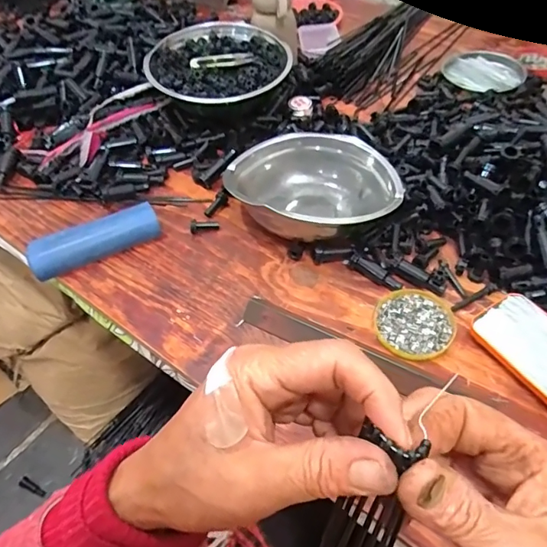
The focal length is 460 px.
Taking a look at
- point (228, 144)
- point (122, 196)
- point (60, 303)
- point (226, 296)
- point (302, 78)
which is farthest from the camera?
point (60, 303)

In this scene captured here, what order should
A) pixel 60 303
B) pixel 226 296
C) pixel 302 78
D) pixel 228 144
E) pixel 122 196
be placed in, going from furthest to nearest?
1. pixel 60 303
2. pixel 302 78
3. pixel 228 144
4. pixel 122 196
5. pixel 226 296

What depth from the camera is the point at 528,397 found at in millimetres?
454

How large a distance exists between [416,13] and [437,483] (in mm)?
1069

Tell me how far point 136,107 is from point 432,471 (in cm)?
72.5

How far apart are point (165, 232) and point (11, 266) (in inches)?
18.24

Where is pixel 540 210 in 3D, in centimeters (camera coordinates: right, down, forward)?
(31.4, -7.5, 55.0)

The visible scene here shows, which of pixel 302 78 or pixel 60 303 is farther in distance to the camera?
pixel 60 303

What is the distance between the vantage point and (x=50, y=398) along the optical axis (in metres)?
1.15

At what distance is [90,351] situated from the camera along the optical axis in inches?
39.64

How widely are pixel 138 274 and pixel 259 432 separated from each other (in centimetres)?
42.3

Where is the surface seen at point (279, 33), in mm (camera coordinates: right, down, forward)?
(10, -410, 797)

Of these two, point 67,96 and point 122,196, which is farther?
point 67,96

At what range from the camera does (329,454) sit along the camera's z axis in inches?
7.47

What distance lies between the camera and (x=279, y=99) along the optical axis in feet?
2.44

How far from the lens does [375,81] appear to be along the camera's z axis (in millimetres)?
828

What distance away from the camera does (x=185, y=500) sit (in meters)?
0.19

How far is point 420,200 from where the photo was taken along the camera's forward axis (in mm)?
593

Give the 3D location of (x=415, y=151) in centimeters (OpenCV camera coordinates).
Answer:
(20.1, -17.3, 66.2)

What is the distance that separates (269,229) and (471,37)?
676 mm

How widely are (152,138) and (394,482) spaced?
0.66 meters

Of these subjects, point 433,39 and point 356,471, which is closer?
point 356,471

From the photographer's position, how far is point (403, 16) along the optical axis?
92.2 cm
